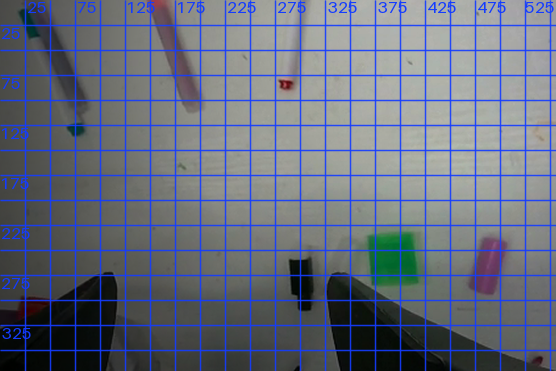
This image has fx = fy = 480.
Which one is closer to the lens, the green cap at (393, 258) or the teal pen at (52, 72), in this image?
Should be the green cap.
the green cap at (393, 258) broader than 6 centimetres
No.
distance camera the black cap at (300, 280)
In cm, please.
Estimated at 30.4 centimetres.
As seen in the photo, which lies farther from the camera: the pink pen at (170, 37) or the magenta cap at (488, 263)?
The pink pen is further away.
